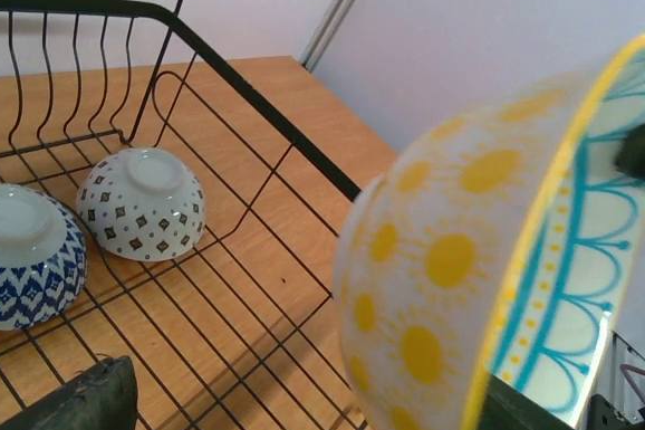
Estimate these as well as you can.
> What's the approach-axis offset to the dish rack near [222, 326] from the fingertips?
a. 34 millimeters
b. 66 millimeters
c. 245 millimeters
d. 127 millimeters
c
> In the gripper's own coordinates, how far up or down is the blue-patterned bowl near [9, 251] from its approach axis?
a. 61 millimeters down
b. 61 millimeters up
a
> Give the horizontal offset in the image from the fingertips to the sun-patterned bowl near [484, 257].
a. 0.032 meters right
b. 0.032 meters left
a
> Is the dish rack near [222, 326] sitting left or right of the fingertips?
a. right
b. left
b
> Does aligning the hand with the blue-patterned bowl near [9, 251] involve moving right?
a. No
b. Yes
a
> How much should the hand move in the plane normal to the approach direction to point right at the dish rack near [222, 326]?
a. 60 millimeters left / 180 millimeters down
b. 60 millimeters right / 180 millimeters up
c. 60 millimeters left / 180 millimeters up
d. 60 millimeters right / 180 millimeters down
a
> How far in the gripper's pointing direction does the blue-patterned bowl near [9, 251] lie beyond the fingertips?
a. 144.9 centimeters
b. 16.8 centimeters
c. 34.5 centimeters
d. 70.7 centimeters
b
